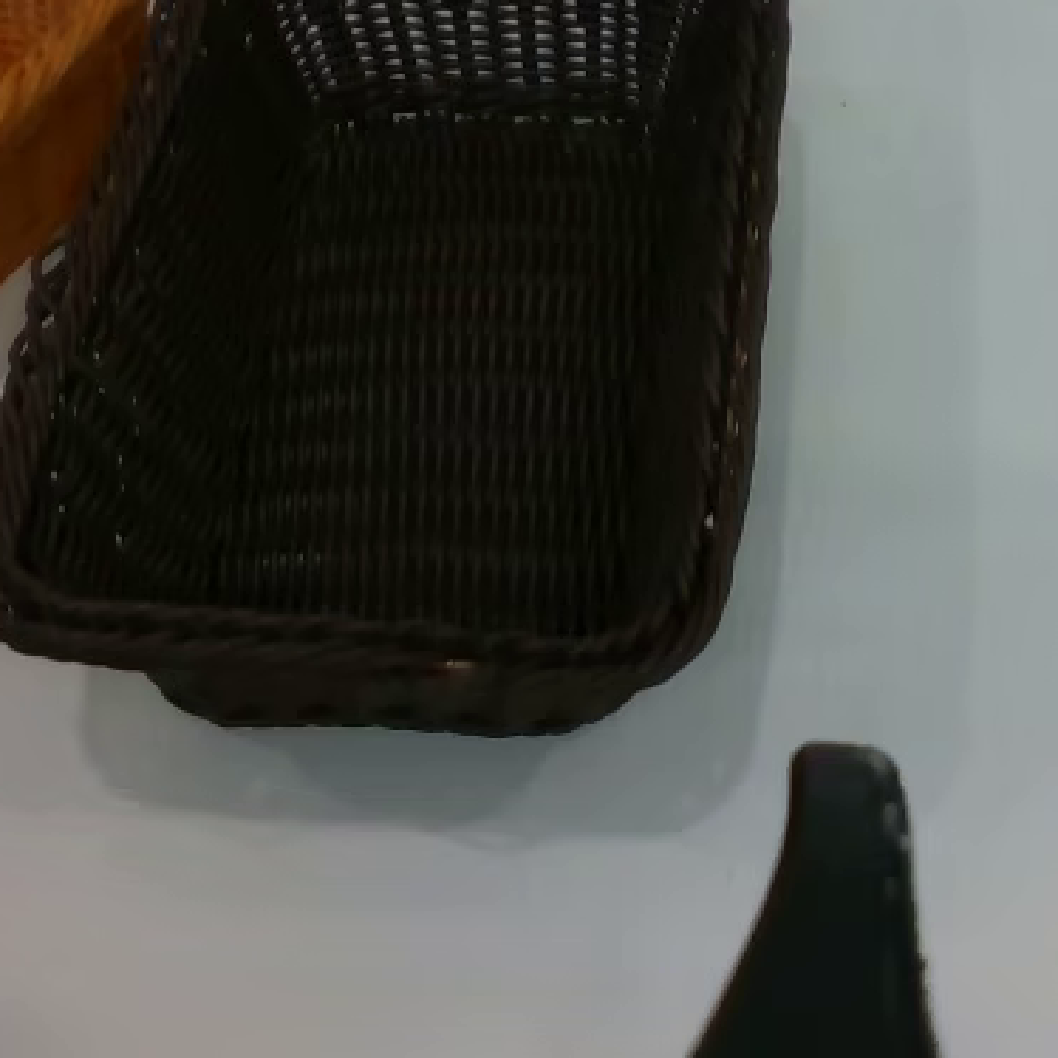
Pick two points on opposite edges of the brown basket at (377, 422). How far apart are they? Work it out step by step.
Real size ≈ 20.3 cm
Edges: (71, 250), (757, 347)
Size in the image = √((757 − 71)² + (347 − 250)²) = 693 px
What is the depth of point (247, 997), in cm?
47.0
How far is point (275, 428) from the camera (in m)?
0.568
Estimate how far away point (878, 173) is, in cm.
62.6
